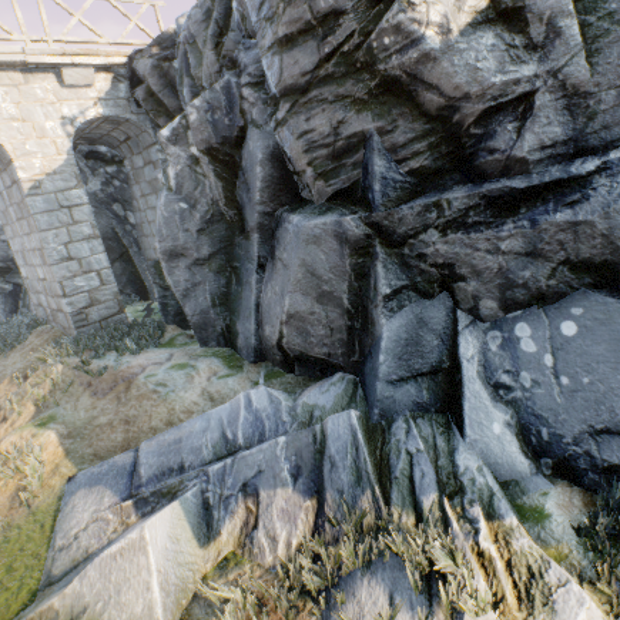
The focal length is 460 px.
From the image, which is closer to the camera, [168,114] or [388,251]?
[388,251]

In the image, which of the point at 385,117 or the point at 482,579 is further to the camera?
the point at 385,117

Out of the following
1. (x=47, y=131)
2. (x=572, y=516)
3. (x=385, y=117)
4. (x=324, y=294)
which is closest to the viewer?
(x=572, y=516)

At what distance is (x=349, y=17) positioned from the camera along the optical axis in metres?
5.66

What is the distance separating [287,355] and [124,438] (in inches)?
104

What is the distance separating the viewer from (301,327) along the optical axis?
7223 mm

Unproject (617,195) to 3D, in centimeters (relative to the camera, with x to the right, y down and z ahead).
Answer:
(350, -129, 475)

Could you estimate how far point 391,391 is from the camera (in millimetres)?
5975

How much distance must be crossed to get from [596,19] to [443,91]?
1862 millimetres

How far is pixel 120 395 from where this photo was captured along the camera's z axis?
8347 mm

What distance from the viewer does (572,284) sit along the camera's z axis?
5.28m

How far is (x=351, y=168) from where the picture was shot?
21.0 ft

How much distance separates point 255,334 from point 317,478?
3.45 meters

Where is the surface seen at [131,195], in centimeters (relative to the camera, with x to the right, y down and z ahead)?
(-519, -342, 1381)

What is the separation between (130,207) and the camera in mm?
14103

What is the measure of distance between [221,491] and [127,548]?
3.59 ft

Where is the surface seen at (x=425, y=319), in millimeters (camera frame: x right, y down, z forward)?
(1588, 121, 6110)

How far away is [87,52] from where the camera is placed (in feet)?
33.4

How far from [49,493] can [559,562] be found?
246 inches

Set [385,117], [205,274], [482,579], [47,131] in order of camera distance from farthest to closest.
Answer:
1. [47,131]
2. [205,274]
3. [385,117]
4. [482,579]

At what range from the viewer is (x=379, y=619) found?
11.6ft

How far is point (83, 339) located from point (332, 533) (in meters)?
7.42
